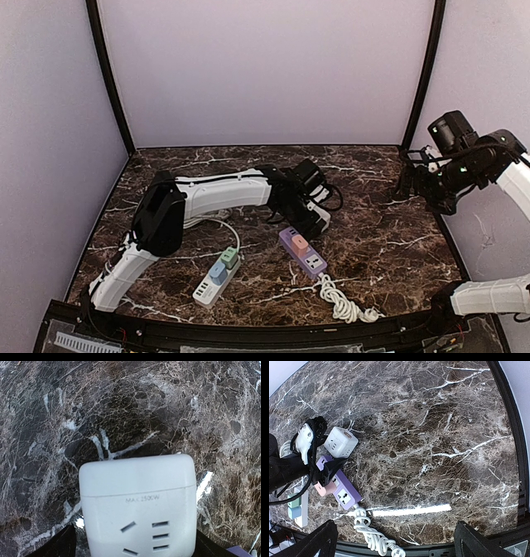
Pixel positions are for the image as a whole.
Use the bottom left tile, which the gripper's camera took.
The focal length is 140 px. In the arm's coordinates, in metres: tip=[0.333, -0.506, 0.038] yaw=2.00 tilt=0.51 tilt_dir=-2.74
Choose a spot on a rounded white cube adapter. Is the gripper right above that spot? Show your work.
Rounded white cube adapter: at (136, 491)
Where the gripper would land: (130, 524)
Gap right in the picture ≈ 0.002 m
Gap up in the picture ≈ 0.038 m
Picture right, in the arm's axes = (cos(yaw), sin(yaw)) = (cos(2.00), sin(2.00)) = (-0.416, 0.909)
Picture up, in the arm's axes = (-sin(yaw), cos(yaw)) = (-0.909, -0.416)
Move = gap right × picture right + gap up × picture up = 0.002 × (-0.416, 0.909) + 0.038 × (-0.909, -0.416) = (-0.035, -0.014) m
Goal = tip + move = (0.333, -0.506) + (-0.035, -0.014) = (0.298, -0.520) m
Distance to move = √((-0.035)² + (-0.014)²) = 0.038 m
Lined up (within 0.02 m)? 0.038 ≥ 0.02, so no
